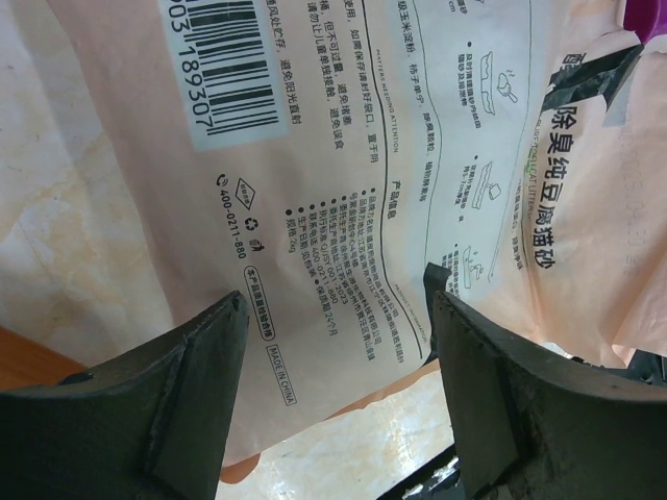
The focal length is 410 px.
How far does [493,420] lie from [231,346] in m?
0.078

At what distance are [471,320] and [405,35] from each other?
4.12 inches

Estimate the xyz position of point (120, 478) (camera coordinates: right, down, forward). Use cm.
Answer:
(-3.7, 3.9, 6.8)

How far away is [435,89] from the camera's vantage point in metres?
0.156

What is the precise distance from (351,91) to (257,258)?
0.222 ft

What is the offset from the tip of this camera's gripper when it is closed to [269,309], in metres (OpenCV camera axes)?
(-0.027, 0.003, 0.003)

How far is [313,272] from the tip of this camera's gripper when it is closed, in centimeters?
1.6

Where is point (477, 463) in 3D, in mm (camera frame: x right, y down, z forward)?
(35, 53, 101)

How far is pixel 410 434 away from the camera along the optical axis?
27.2cm

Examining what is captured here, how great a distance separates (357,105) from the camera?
0.142 metres

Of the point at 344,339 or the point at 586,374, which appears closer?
the point at 586,374

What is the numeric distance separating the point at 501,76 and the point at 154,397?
6.68 inches

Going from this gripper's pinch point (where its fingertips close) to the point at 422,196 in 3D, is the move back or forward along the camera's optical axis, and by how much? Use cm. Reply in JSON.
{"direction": "forward", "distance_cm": 2.1}

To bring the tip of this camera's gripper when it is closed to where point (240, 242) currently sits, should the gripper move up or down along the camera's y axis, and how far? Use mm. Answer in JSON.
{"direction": "up", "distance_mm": 22}

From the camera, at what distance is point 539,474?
7.1cm

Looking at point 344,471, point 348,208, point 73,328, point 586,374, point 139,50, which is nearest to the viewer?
point 586,374

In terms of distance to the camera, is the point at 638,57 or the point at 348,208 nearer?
the point at 348,208

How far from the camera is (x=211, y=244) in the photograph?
144 mm

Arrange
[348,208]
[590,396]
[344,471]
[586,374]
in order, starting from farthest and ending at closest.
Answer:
[344,471] → [348,208] → [586,374] → [590,396]

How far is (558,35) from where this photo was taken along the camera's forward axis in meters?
0.185

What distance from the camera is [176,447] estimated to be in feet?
0.283

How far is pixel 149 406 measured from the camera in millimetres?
74

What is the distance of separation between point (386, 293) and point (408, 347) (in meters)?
0.025

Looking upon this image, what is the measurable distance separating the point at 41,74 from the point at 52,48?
0.037ft

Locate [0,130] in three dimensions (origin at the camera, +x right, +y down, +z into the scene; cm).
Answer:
(-13.1, -4.6, 15.5)

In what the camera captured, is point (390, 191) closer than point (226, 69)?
No

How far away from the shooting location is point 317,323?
157mm
